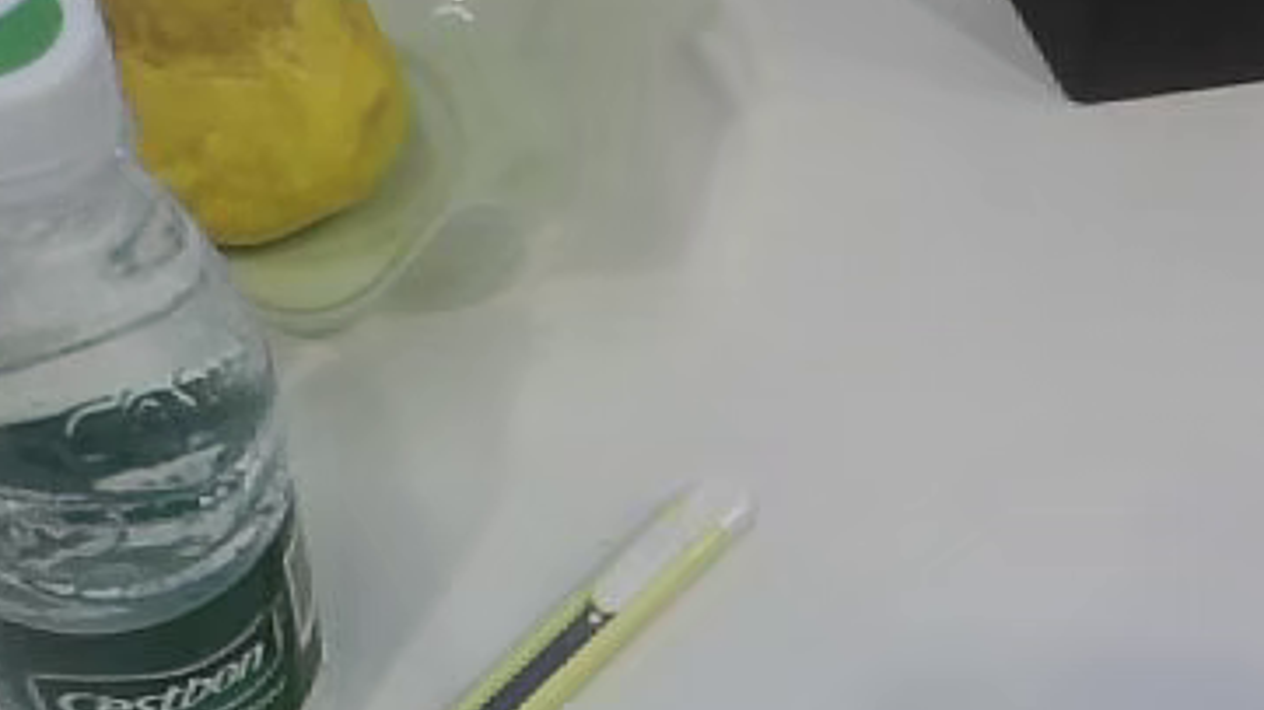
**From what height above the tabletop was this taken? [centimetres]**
33.0

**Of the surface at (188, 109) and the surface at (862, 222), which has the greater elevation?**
surface at (188, 109)

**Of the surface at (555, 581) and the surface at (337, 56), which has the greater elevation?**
surface at (337, 56)

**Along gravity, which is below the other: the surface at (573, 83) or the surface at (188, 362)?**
surface at (573, 83)

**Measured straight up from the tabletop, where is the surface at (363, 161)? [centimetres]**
3.2

